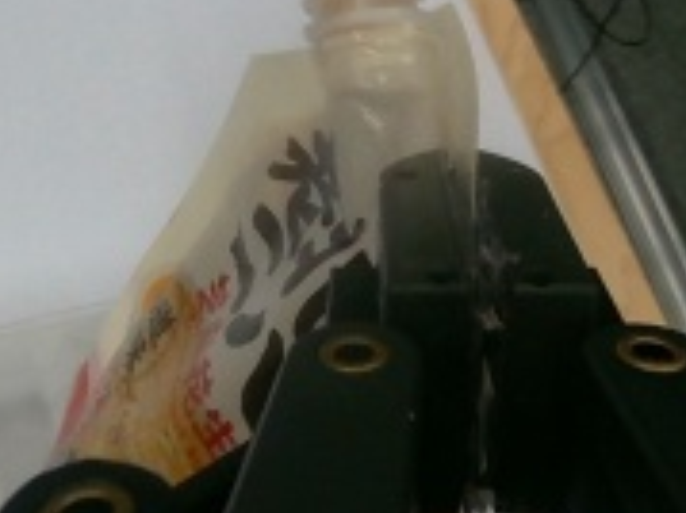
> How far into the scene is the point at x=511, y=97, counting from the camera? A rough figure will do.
16in or so.
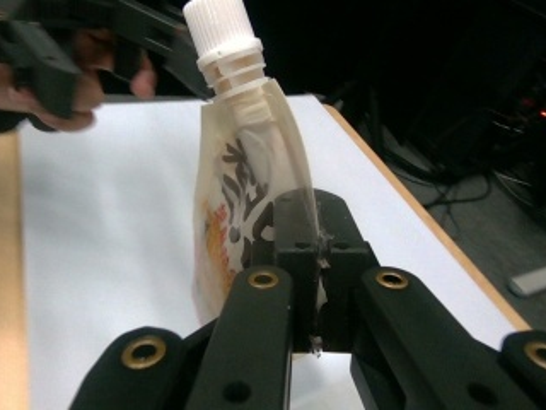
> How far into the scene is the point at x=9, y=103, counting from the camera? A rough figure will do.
11in or so.
